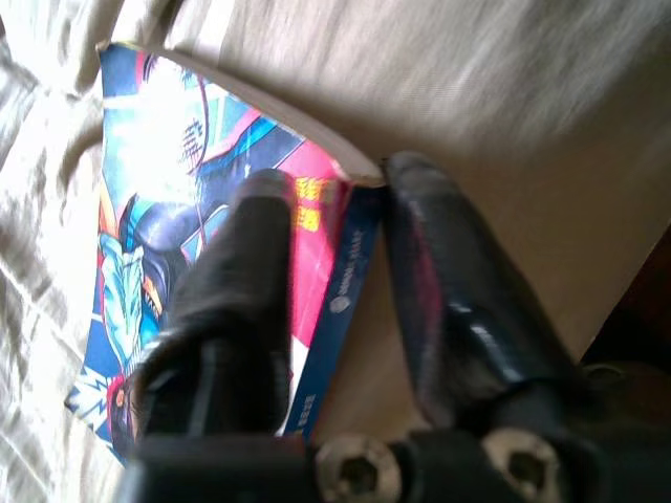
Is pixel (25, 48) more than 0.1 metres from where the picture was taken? Yes
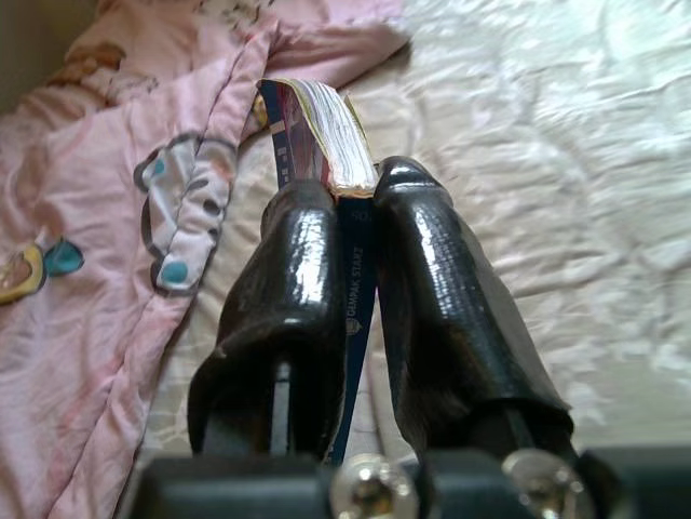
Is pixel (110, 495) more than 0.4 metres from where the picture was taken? No
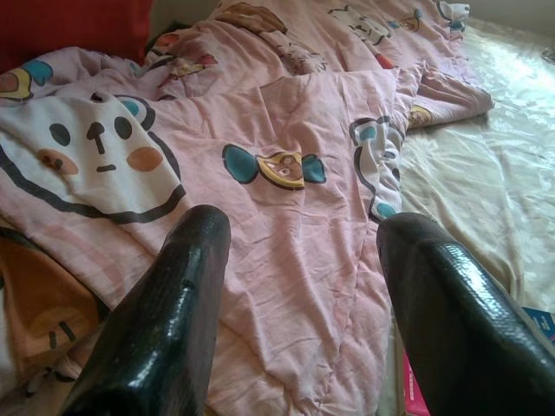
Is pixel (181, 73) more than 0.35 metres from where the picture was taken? Yes
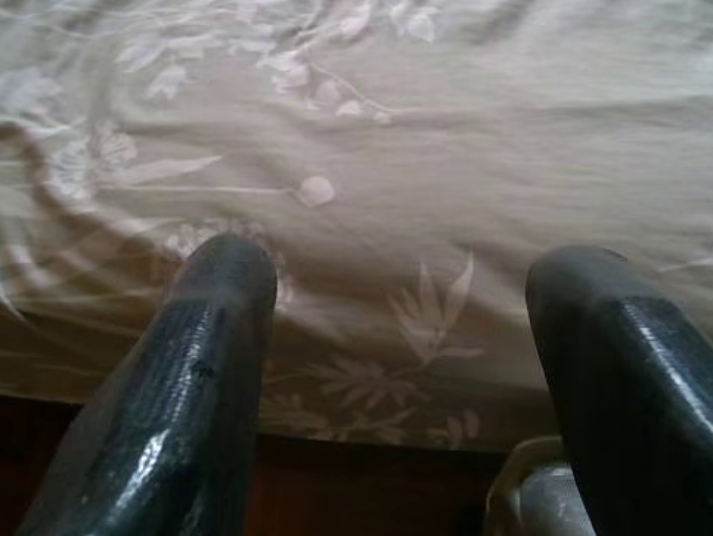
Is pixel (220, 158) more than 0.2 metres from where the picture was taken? Yes
